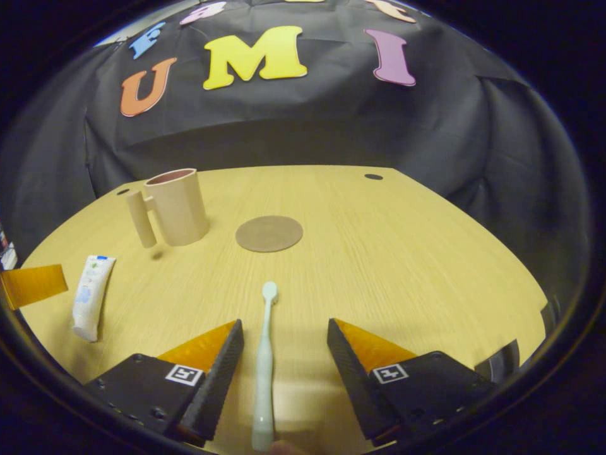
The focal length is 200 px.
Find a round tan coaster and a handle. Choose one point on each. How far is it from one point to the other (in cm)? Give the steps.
Round tan coaster: at (272, 232), depth ≈ 26.9 cm
Handle: at (140, 204), depth ≈ 17.8 cm
Difference across the image ≈ 14.7 cm
Depth difference = 26.9 − 17.8 = 9.1 cm
Total distance = √(difference across the image² + depth difference²) = √(14.7² + 9.1²) = 17.3 cm
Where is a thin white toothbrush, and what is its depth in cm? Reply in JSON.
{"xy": [263, 367], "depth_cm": 10.8}
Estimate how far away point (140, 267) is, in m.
0.209
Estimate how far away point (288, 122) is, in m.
0.515
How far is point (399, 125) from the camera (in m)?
0.469
